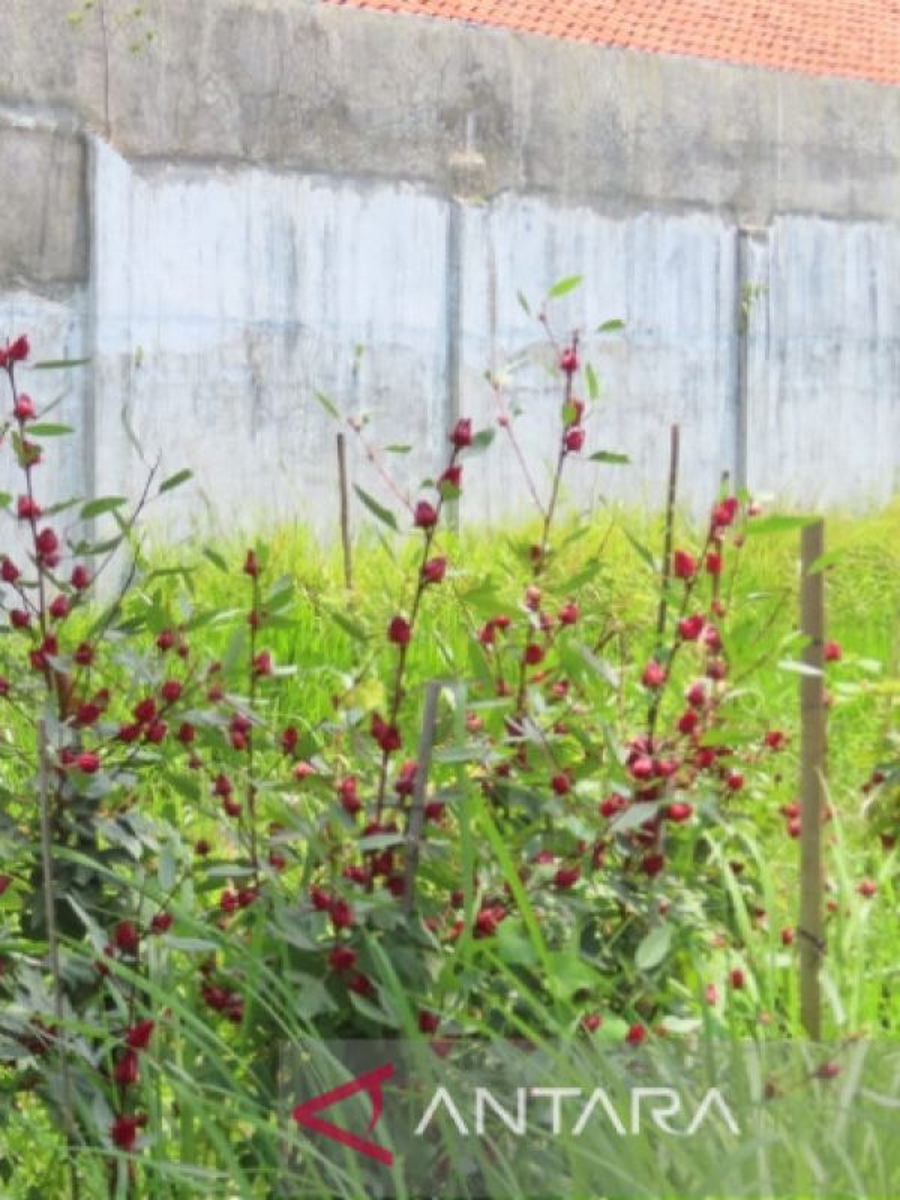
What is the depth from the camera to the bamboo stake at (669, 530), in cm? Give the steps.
Opposite edges: (676, 424), (661, 635)
True span across the line of sight ≈ 28.7 cm
Span in pixels = √((676 - 661)² + (635 - 424)²) = 212 px
Focal length ≈ 5700 px
Distance from the camera = focal length × true span / span in pixels = 5700 × 28.7 / 212 = 771.7 cm
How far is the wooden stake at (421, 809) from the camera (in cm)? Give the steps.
Opposite edges: (434, 680), (406, 907)
True span across the line of sight ≈ 26.0 cm
Span in pixels = √((434 - 406)² + (907 - 680)²) = 229 px
Distance from the camera = focal length × true span / span in pixels = 5700 × 26.0 / 229 = 647.2 cm
